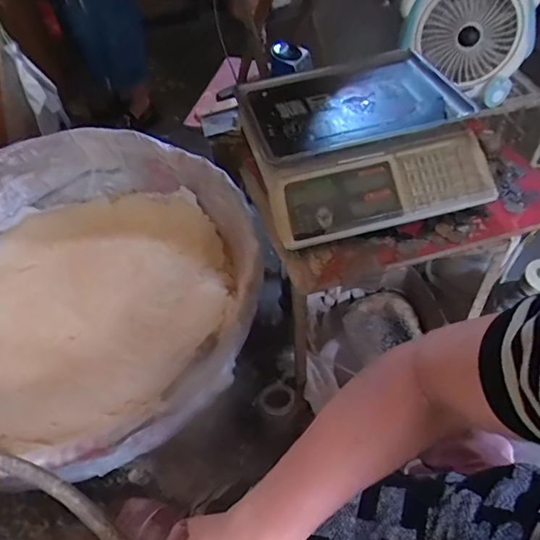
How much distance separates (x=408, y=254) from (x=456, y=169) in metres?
0.159

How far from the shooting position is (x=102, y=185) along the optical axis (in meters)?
1.214

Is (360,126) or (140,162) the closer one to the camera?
(360,126)

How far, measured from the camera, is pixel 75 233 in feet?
3.669

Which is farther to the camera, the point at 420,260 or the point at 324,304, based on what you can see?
the point at 324,304

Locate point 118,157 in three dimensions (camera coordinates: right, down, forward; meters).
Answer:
(-0.368, -0.273, 1.157)

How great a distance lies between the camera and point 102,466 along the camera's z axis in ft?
2.425

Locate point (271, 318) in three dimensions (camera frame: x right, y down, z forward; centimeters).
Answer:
(0.3, 13.5, 132.0)

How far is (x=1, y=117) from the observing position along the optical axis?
5.335 feet

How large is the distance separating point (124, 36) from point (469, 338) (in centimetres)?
181.0

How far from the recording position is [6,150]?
1.111m

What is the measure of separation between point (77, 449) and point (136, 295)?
398mm

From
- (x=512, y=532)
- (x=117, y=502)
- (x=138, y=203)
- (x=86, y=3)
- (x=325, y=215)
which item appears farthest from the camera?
(x=86, y=3)

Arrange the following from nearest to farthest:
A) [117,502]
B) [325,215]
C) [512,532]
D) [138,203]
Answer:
[512,532] < [325,215] < [117,502] < [138,203]

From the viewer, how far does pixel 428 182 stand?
2.364 feet

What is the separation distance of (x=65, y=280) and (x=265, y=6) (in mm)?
730

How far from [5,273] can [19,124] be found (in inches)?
29.37

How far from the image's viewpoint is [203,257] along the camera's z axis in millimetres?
1055

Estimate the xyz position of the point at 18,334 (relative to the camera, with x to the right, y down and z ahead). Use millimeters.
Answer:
(-493, 127, 935)

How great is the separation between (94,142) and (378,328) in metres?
0.808

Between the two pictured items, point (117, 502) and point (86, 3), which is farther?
point (86, 3)

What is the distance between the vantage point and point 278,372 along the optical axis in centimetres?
110.4

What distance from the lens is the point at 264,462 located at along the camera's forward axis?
3.557 ft
